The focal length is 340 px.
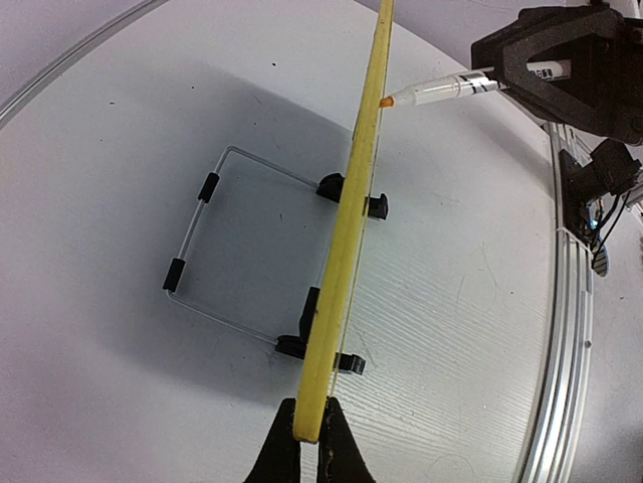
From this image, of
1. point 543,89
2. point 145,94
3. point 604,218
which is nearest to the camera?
point 543,89

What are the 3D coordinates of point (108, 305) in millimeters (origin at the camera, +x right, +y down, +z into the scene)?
(-170, 58, 244)

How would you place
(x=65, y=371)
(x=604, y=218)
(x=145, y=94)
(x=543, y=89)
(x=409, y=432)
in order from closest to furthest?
(x=543, y=89), (x=65, y=371), (x=409, y=432), (x=145, y=94), (x=604, y=218)

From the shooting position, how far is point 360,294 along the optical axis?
0.310 metres

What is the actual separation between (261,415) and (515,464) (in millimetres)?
297

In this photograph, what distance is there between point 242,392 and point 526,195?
0.476 metres

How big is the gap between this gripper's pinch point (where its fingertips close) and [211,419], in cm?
18.5

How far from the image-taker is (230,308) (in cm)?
27.5

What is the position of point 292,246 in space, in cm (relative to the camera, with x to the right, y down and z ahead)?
(-1.8, 1.0, 31.3)

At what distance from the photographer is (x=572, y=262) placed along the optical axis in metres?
0.423

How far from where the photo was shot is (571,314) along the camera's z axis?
14.84 inches

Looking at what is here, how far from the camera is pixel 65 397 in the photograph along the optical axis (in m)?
0.202

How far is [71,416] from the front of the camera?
198 millimetres

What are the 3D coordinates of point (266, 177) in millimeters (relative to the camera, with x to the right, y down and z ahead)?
(-46, -57, 335)

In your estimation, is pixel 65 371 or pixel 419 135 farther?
pixel 419 135

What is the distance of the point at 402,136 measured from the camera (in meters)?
0.415

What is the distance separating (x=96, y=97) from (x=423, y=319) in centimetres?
43.3

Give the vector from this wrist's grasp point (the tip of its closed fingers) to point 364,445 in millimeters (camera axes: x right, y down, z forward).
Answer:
(44, 128, 161)

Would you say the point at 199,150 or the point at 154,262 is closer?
the point at 154,262

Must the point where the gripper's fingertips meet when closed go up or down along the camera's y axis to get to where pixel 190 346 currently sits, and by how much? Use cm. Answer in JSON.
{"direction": "down", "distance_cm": 3.7}

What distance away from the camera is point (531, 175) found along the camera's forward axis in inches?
19.06

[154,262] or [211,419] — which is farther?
[154,262]

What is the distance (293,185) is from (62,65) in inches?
14.00

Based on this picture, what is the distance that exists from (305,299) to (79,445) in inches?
9.24

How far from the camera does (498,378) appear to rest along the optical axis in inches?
12.42

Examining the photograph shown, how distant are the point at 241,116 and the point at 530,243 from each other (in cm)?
41.6

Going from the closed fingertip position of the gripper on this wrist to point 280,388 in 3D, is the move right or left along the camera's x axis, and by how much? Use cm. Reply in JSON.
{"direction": "left", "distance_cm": 2.7}
